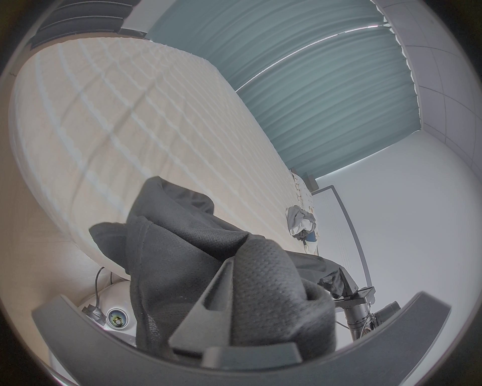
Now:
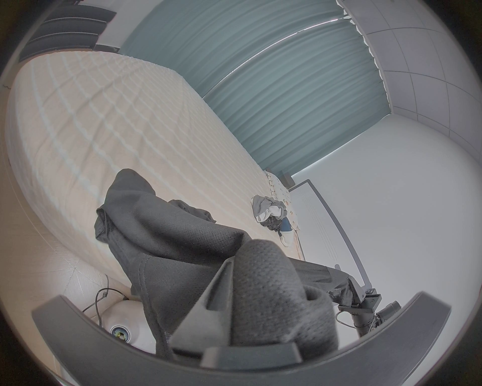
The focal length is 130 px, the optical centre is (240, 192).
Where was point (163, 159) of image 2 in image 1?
[224, 185]
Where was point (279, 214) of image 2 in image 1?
[310, 228]
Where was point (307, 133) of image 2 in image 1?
[337, 139]
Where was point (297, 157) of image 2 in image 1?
[323, 161]
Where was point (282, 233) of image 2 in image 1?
[306, 242]
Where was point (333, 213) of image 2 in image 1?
[353, 225]
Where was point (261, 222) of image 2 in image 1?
[294, 235]
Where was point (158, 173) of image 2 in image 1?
[224, 204]
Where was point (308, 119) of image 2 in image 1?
[340, 124]
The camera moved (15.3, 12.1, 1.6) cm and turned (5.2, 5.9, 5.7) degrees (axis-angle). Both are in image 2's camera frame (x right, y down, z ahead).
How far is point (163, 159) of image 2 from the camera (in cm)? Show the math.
Same point in image 1: (224, 185)
Lens distortion: too large to triangulate
Estimated depth ≈ 35.8 cm
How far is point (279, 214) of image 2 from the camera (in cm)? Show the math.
Same point in image 1: (310, 228)
Lens distortion: too large to triangulate
Estimated depth ≈ 72.7 cm
